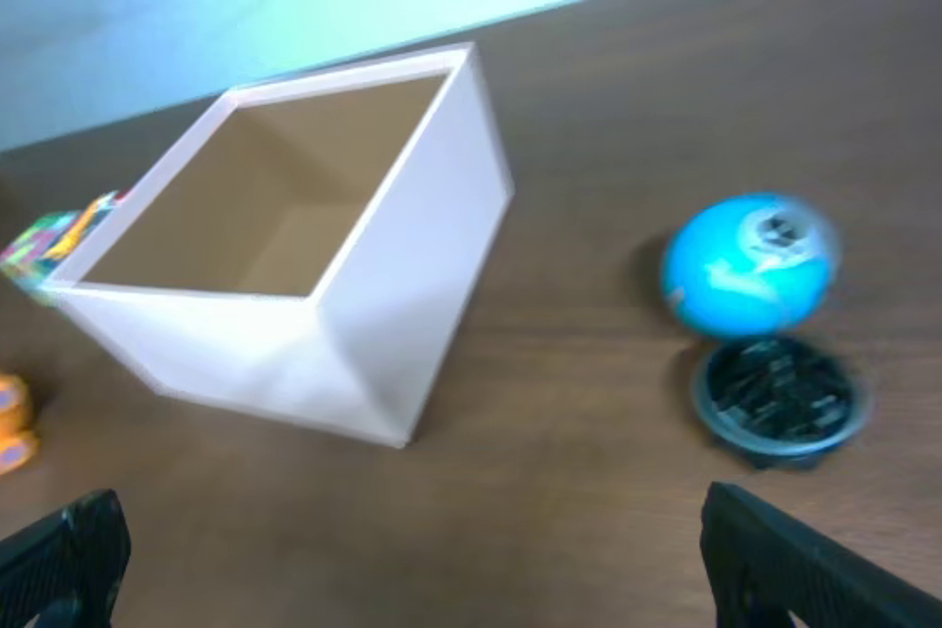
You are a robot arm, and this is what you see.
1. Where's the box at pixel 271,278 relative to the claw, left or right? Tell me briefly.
Left, as far as I can tell.
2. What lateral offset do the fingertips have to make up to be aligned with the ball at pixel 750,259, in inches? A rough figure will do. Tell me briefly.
Should be 5 inches to the right.
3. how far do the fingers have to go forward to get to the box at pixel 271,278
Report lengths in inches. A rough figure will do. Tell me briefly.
12 inches or so.
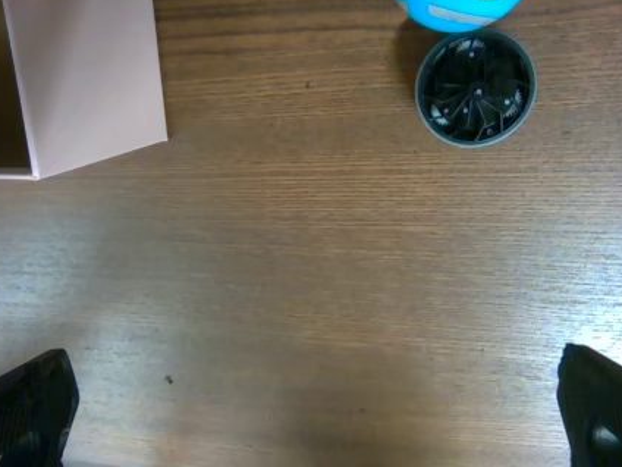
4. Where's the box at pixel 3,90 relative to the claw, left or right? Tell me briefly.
Left, as far as I can tell.
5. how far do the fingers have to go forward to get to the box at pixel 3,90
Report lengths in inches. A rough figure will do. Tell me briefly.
9 inches or so.
